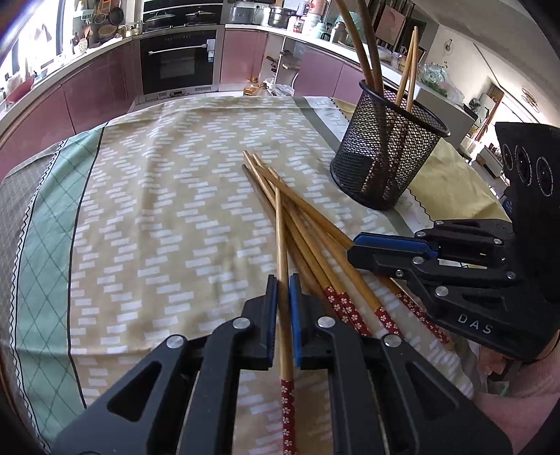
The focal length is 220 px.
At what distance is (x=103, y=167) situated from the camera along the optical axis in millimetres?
158

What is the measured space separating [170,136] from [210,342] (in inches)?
8.36

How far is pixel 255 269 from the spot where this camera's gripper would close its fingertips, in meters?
0.02

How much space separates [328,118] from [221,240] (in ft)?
0.81

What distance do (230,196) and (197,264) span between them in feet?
0.20

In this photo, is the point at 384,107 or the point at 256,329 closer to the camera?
the point at 256,329

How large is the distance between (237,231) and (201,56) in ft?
7.57

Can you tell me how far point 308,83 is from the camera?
1.07 metres

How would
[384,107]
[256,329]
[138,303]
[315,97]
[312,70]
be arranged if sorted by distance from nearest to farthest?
1. [256,329]
2. [138,303]
3. [384,107]
4. [315,97]
5. [312,70]

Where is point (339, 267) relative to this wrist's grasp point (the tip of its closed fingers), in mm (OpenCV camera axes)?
(41, -5, 19)

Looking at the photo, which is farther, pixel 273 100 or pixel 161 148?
pixel 273 100

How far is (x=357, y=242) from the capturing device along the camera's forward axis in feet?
0.46

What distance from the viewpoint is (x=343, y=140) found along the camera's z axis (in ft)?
0.62

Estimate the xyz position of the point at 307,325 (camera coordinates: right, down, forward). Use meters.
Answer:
(0.010, 0.040, 0.081)

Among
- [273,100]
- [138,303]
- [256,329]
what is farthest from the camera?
[273,100]

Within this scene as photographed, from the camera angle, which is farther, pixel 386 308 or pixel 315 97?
pixel 315 97

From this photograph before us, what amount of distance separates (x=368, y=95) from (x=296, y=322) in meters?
0.16

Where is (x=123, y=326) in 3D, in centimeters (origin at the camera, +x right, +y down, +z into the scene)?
(-9.6, 6.1, 9.3)

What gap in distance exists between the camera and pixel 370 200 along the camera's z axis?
0.19 meters

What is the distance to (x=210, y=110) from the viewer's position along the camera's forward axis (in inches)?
9.30

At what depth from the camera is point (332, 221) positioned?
172 mm

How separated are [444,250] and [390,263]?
5.3 cm

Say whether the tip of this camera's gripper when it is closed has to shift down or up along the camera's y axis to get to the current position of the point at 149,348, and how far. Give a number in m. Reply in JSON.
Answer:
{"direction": "down", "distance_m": 0.035}

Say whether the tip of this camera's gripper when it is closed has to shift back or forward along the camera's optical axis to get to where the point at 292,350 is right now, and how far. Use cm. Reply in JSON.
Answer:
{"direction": "back", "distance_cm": 2.2}

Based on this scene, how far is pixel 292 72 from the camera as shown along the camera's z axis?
1315mm

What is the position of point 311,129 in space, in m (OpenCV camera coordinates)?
(0.038, -0.125, 0.258)

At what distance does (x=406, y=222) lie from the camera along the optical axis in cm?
19.1
